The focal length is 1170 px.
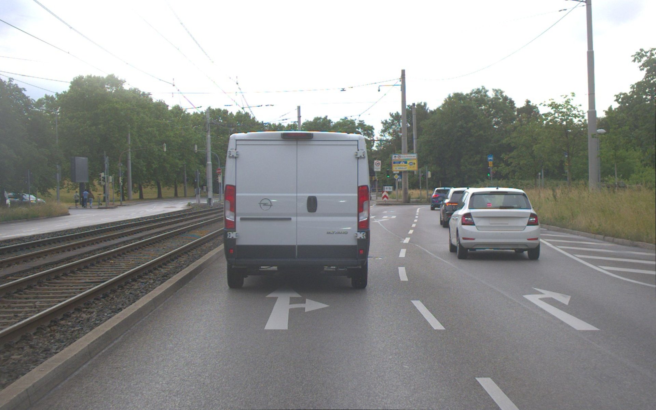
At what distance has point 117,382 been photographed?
886cm

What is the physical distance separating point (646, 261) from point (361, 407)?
16.3 meters

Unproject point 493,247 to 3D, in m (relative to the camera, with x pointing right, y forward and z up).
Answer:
(3.25, 22.66, -0.89)

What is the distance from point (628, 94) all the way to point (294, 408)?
4111 centimetres

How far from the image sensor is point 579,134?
6692cm

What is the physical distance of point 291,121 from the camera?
608 inches

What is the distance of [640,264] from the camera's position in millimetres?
22134

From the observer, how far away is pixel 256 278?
1623cm

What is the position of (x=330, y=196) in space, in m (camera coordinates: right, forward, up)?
(0.07, 15.42, 0.05)

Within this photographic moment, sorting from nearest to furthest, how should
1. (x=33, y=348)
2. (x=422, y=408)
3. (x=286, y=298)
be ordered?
(x=422, y=408) < (x=33, y=348) < (x=286, y=298)

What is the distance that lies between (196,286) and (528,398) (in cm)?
932

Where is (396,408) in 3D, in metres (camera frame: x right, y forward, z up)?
(0.48, 7.99, -1.41)

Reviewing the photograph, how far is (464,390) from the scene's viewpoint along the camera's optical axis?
8685mm

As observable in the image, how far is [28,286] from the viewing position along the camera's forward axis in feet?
58.4

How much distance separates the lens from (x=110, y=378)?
358 inches

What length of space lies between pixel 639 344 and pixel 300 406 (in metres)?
4.44

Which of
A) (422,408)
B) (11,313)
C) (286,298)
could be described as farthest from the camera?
(286,298)

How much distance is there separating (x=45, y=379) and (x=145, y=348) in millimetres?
2337

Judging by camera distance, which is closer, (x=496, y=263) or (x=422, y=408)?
(x=422, y=408)

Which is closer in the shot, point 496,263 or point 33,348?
point 33,348

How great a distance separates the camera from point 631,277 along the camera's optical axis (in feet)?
63.1

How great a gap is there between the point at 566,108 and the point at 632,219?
112 feet

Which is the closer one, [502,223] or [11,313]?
[11,313]
